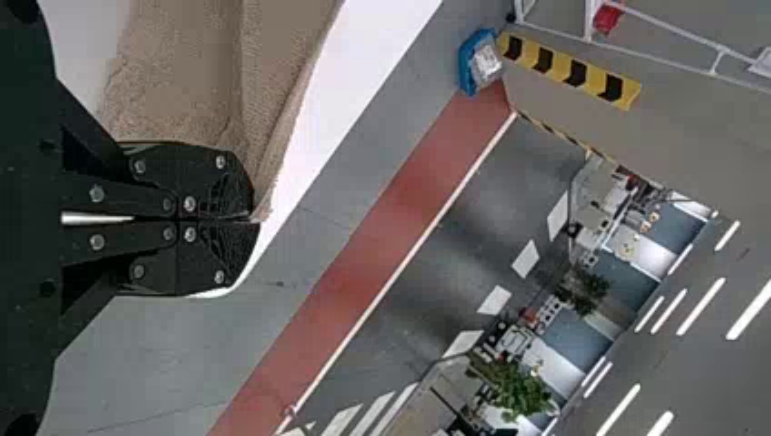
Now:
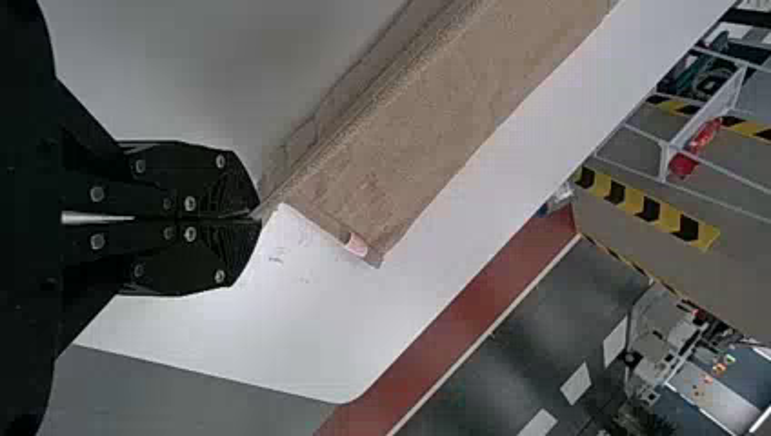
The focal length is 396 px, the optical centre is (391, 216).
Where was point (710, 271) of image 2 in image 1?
[633, 129]
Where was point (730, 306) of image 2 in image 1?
[650, 161]
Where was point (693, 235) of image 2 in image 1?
[617, 94]
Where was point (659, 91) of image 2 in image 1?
out of view
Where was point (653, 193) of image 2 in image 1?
[580, 55]
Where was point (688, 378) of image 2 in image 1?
[621, 239]
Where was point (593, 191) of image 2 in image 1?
[521, 62]
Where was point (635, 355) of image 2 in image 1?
[576, 225]
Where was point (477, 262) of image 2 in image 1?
[345, 111]
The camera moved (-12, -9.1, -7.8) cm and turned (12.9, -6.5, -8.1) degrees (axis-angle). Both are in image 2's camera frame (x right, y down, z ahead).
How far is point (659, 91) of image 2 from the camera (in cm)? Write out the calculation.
Match in image 1: out of view, so can't triangulate
Depth by eye: about 235.3 cm
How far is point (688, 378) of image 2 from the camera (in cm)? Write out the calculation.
Match in image 1: (621, 239)
Lens distortion: small
With the camera's turn undone = (621, 239) rotated by (-12.9, 6.5, 8.1) degrees = (687, 377)
Disparity in x = 687 - 688 = -1 px, too small to triangulate
Depth by eye: about 1038.8 cm
